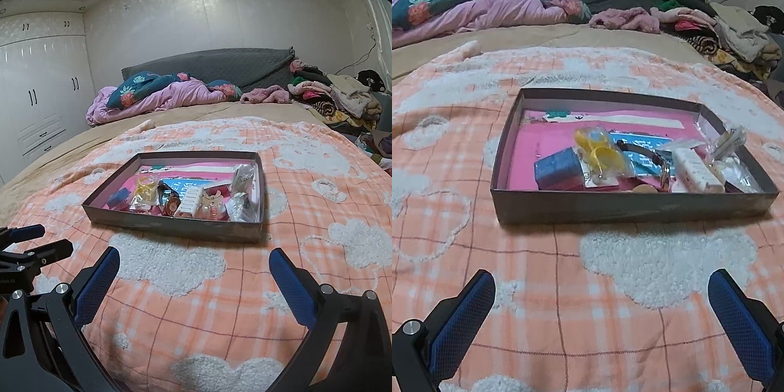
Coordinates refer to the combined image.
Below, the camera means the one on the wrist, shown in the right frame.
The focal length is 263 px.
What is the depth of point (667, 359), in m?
0.16
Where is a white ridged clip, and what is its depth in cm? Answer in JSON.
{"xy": [698, 171], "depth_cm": 25.0}
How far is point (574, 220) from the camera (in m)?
0.23
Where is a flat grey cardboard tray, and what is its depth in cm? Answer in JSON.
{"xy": [634, 207], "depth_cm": 22.6}
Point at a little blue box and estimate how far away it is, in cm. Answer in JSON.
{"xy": [558, 169], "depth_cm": 23.3}
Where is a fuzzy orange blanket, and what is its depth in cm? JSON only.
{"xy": [558, 314], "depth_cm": 17.7}
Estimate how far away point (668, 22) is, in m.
1.48
